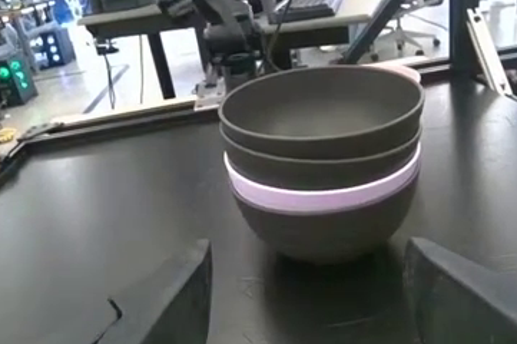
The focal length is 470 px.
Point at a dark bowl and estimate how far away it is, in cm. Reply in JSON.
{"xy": [337, 112], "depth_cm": 41.1}
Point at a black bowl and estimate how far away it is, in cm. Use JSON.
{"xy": [324, 237], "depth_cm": 31.9}
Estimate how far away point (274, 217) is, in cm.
32.0
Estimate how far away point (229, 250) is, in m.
0.419
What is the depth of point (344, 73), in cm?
40.0
